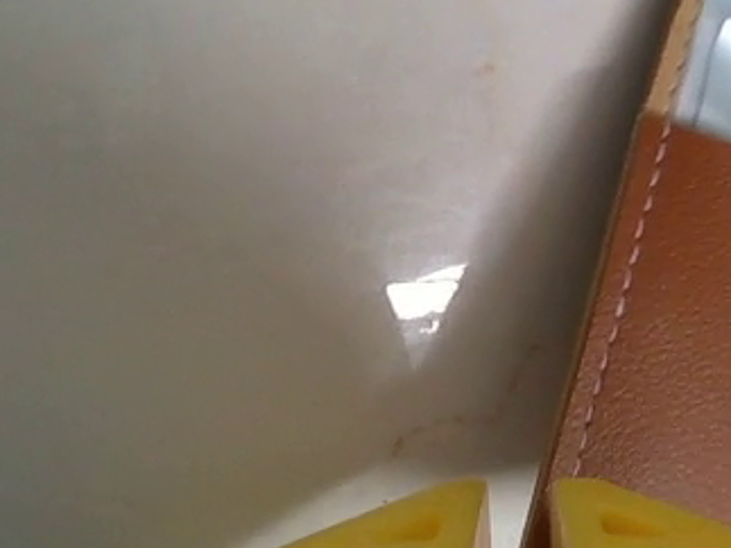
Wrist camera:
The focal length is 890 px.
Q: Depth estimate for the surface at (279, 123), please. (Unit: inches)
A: 3.6
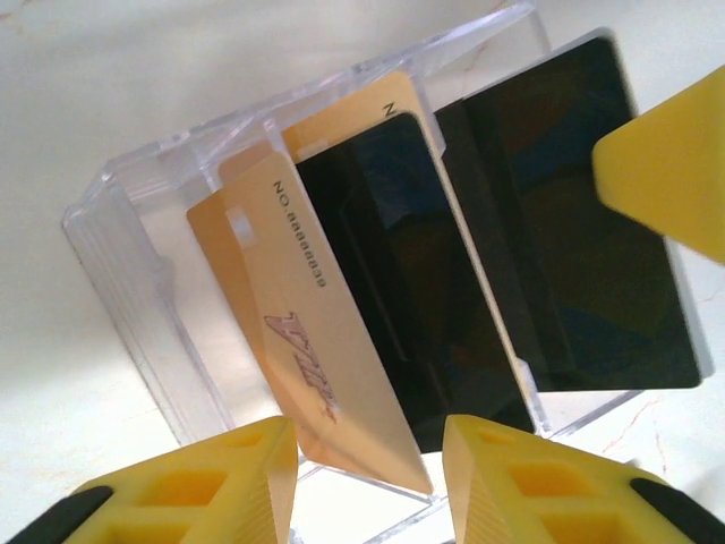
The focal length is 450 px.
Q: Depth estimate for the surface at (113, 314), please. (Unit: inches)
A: 5.1
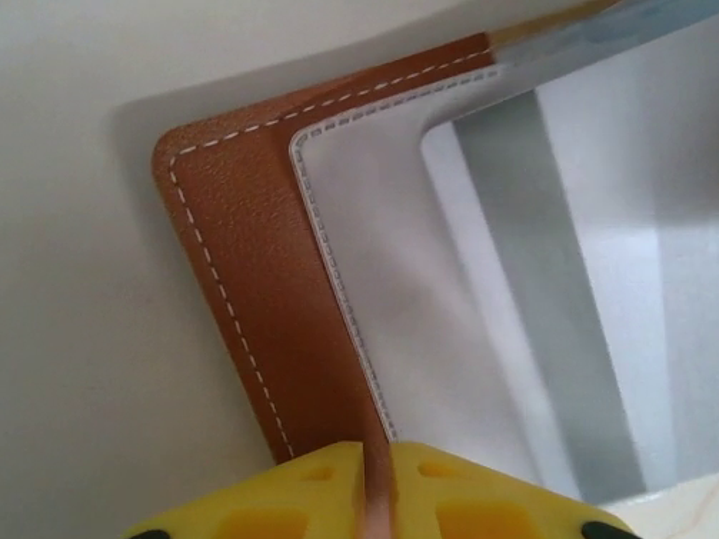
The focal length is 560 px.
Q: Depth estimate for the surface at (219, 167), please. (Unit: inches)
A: 3.4
